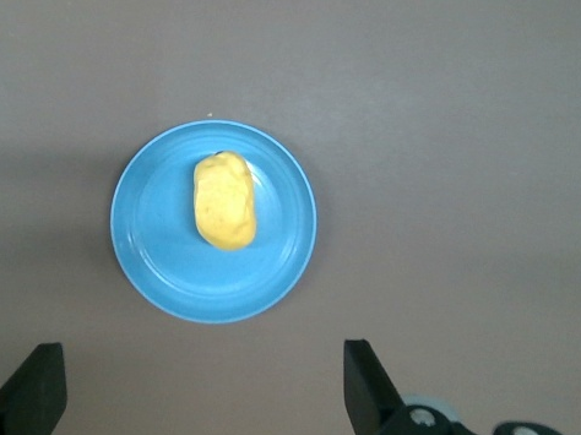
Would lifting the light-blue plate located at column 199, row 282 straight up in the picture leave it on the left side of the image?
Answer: Yes.
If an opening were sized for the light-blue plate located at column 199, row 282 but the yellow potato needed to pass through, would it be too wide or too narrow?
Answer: Too wide.
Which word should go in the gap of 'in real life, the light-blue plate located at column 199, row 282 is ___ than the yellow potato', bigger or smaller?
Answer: Bigger.
